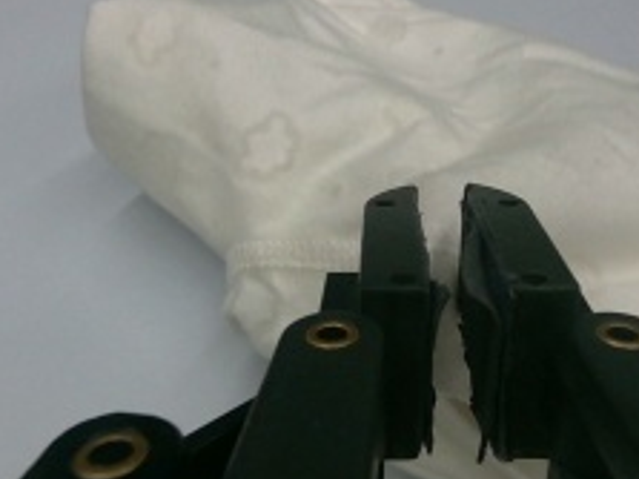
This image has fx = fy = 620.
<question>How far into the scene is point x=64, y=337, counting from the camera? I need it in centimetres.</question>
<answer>17.5</answer>
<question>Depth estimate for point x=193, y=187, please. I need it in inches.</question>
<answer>6.1</answer>
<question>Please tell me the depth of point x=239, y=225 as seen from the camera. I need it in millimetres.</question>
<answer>139</answer>
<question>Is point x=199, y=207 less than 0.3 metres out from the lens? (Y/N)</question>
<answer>Y</answer>
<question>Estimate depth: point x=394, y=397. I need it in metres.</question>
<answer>0.084</answer>
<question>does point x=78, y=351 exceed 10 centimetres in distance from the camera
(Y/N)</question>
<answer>Y</answer>
